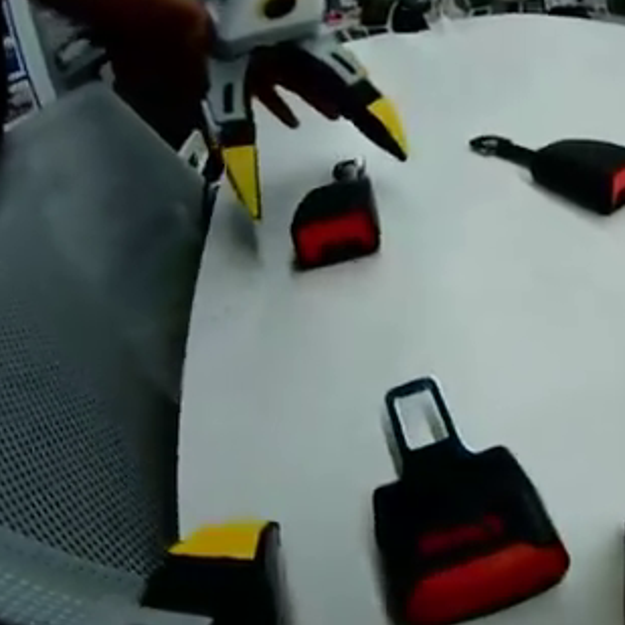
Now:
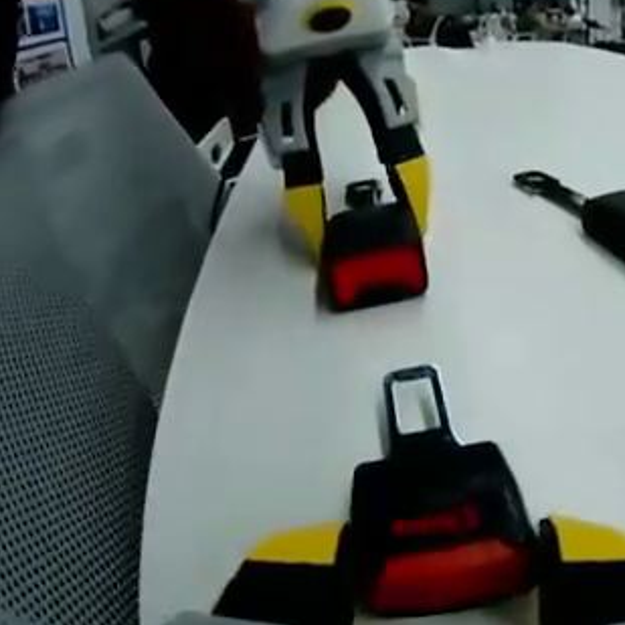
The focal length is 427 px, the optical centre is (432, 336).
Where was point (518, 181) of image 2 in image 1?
[474, 145]
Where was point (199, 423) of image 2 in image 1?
[215, 379]
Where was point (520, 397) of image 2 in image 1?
[482, 316]
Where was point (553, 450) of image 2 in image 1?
[513, 352]
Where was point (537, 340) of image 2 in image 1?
[494, 271]
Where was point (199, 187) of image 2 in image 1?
[187, 192]
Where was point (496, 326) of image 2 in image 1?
[459, 265]
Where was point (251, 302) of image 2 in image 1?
[248, 278]
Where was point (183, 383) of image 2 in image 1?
[197, 351]
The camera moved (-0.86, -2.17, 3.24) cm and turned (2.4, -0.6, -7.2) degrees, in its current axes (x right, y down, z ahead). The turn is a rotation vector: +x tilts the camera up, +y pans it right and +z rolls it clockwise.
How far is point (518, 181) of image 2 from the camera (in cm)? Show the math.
Same point in image 1: (474, 145)
Lens distortion: too large to triangulate
Depth ~ 30.0 cm
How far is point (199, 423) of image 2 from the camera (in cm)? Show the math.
Same point in image 1: (215, 379)
Lens distortion: too large to triangulate
Depth ~ 16.1 cm
